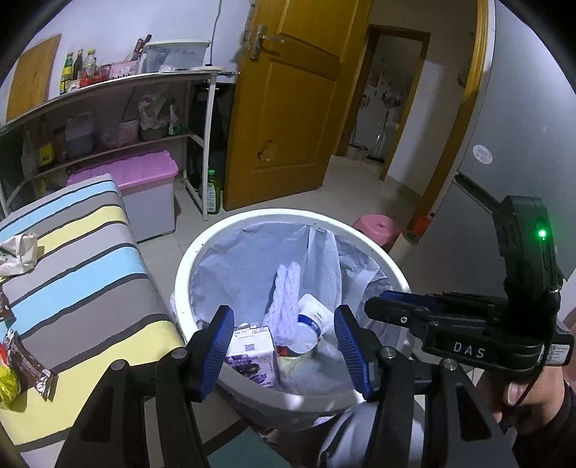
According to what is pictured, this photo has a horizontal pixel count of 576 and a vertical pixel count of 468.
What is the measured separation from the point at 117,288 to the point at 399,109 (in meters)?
4.014

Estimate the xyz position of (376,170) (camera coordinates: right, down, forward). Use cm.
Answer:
(118.9, -106.2, 259.3)

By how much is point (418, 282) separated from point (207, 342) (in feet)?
2.404

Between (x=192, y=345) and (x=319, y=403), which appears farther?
(x=319, y=403)

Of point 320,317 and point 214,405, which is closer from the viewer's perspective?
point 214,405

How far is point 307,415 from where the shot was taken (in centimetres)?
12.0

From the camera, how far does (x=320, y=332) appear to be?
278 millimetres

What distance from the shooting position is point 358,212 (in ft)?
4.931

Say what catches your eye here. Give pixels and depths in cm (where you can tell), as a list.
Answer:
- wooden door [288, 108]: 98.0 cm
- yellow wrapper [7, 387]
- crumpled white paper [19, 252]
- brown wrapper [28, 360]
- purple-and-white carton [252, 354]: 19.0 cm
- white trash bin [288, 223]: 29.4 cm

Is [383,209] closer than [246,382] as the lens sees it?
No

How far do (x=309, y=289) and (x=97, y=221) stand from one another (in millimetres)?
321

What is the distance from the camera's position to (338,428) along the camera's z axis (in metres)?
0.174

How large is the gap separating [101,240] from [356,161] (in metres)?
2.929

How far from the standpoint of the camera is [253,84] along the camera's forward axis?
2.516 ft

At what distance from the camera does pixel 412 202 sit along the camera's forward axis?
6.638ft

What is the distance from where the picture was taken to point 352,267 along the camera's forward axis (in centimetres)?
29.5

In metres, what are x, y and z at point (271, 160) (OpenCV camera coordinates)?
(-0.076, -0.500, 1.153)

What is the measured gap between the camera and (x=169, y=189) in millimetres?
783
